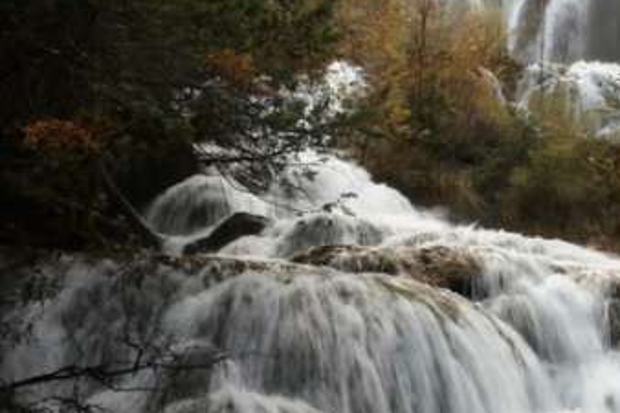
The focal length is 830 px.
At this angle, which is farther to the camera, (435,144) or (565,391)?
(435,144)

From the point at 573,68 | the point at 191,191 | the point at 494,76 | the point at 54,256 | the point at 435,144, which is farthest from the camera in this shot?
the point at 573,68

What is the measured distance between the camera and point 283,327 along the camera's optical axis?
7.02m

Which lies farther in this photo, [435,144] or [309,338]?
[435,144]

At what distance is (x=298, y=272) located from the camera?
7.60 metres

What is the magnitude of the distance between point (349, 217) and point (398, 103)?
3131 mm

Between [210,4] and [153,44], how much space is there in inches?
23.8

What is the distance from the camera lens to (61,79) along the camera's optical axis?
7.89m

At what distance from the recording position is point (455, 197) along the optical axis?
13010 mm

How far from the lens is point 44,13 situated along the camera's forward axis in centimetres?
749

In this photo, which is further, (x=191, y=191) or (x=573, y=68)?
(x=573, y=68)

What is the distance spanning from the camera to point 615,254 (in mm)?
12060

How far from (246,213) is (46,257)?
11.7 feet

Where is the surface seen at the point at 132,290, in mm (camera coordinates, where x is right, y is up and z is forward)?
(-1591, -764, 7423)

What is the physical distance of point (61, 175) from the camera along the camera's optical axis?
26.6 ft

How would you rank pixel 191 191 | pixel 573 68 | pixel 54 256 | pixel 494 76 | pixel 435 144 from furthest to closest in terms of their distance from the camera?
pixel 573 68 > pixel 494 76 > pixel 435 144 > pixel 191 191 > pixel 54 256

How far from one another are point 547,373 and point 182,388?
11.7 ft

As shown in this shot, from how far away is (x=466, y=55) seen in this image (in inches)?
611

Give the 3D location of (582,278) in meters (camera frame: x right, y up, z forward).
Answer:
(2.96, -0.79, 9.01)

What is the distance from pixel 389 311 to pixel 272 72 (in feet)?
7.93

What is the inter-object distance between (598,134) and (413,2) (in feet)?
14.2

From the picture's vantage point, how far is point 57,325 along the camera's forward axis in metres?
7.30

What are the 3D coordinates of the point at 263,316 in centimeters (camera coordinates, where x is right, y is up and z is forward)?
(-40, -95, 711)
